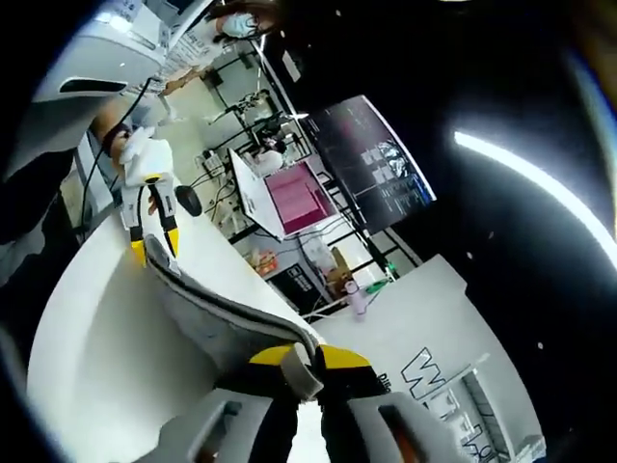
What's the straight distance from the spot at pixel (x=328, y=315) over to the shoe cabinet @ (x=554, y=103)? I'd need a view that shows the shoe cabinet, and this one doesn't.
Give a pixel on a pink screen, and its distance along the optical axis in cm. (x=304, y=193), 82.3cm
